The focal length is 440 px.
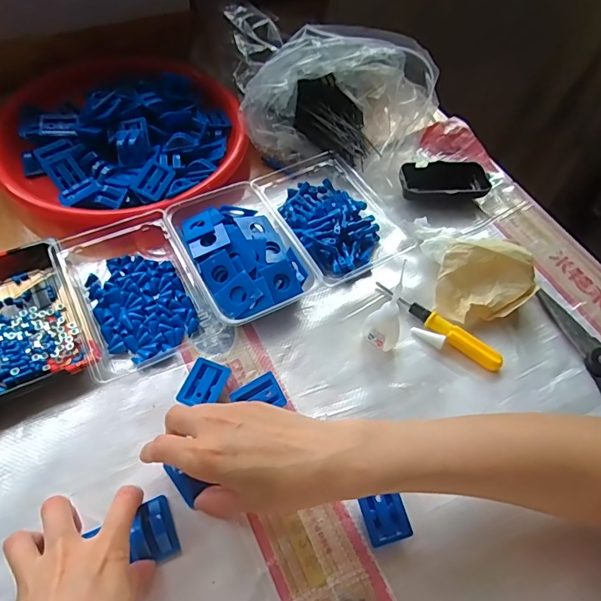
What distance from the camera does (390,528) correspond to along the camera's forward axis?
0.346 metres

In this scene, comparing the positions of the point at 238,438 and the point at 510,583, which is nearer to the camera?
the point at 238,438

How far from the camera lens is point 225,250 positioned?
44.9 cm

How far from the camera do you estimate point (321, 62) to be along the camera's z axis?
553 mm

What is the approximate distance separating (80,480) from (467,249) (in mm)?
414

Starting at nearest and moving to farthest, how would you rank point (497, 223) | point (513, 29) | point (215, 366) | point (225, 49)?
point (215, 366) < point (497, 223) < point (225, 49) < point (513, 29)

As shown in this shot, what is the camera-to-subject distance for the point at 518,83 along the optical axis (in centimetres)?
139.1

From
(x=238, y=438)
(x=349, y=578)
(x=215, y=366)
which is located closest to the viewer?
(x=238, y=438)

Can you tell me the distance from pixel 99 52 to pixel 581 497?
2.596ft

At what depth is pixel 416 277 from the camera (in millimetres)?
485

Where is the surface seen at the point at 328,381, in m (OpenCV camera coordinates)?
(0.027, 0.077, 0.421)

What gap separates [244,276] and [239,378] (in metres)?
0.098

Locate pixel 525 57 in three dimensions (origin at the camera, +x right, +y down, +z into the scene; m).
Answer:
(0.671, -0.724, 1.322)

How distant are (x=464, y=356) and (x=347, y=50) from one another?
0.405 meters

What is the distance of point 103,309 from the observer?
0.443 metres

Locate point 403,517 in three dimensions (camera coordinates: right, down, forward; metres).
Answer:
(0.081, 0.170, 0.349)

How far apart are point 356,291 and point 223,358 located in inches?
6.32

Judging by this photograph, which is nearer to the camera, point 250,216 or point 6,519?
point 6,519

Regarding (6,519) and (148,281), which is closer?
(6,519)

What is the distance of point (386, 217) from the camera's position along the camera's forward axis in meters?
0.531

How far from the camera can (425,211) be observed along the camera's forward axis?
0.551 meters

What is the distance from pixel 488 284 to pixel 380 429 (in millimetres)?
240

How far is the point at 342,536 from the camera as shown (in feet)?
1.148
